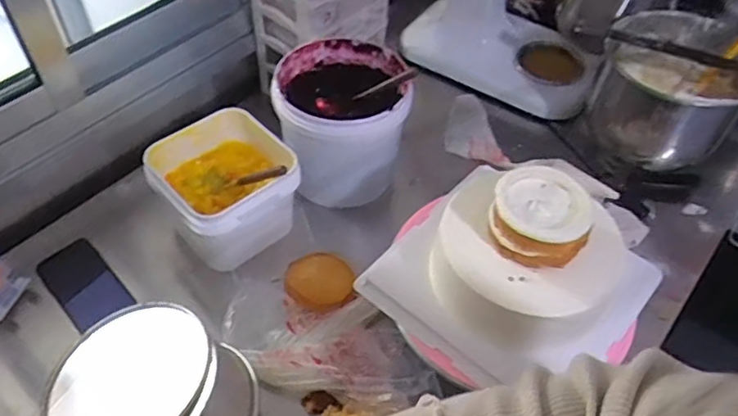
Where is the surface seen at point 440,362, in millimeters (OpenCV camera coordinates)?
(77, 166, 652)

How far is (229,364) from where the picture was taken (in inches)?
27.09

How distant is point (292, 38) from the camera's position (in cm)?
97.9

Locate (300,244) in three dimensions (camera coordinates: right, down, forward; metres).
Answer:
(-0.117, 0.062, 1.036)

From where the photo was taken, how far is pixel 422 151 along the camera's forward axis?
0.96 meters

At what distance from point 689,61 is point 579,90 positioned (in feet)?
0.56

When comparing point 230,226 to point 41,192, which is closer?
point 230,226

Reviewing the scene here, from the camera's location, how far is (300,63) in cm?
90.9

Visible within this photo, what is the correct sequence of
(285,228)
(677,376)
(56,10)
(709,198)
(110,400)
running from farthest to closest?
(56,10)
(709,198)
(285,228)
(110,400)
(677,376)

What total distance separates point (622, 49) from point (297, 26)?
0.51 m

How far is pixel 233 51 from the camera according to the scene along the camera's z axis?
103.6 cm

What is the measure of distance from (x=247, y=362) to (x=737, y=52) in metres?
0.83

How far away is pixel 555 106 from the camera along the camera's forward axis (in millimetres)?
1086

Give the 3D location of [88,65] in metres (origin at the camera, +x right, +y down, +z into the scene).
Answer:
(-0.577, -0.294, 1.245)

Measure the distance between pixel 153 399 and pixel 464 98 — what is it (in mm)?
711

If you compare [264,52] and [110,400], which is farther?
[264,52]

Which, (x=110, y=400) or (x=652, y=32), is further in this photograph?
(x=652, y=32)

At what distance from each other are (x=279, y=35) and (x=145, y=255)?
0.42 metres

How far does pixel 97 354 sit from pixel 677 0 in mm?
1192

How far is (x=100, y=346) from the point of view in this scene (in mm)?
678

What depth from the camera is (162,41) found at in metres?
1.17

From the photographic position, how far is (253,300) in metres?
0.85

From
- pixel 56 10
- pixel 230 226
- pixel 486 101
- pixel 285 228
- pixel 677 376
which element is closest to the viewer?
pixel 677 376
